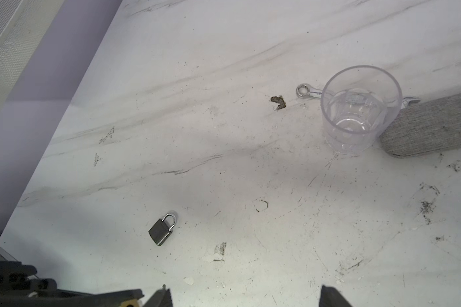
Would pushing the small grey padlock seen at (163, 228) away from the wrench seen at (305, 92) send it rightward in this image? Answer: no
A pointer held at the wrench seen at (305, 92) should indicate the small grey padlock seen at (163, 228). Which way in the image does it aim horizontally, right or left? Answer: left
For a person standing where the camera is and facing the same way, which hand, left or right, is farther from the grey fabric case seen at (458, 121)? Answer: left
